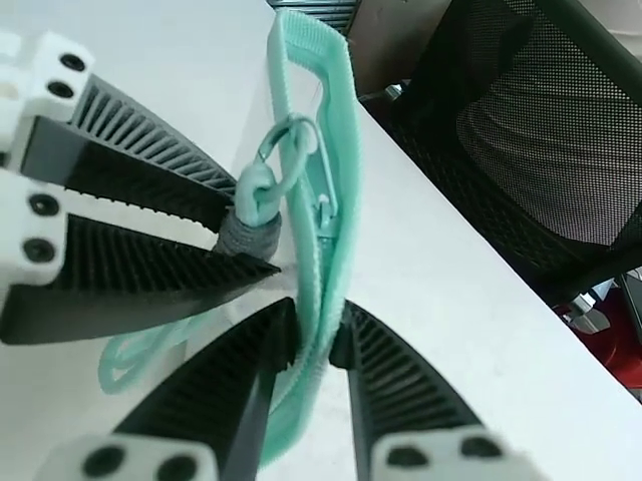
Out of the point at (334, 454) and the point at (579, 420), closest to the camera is the point at (334, 454).
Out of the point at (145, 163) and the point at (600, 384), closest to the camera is the point at (145, 163).
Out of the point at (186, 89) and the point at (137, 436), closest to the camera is the point at (137, 436).
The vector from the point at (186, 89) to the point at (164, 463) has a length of 34 centimeters.
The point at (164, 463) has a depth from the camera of 7 centimeters.
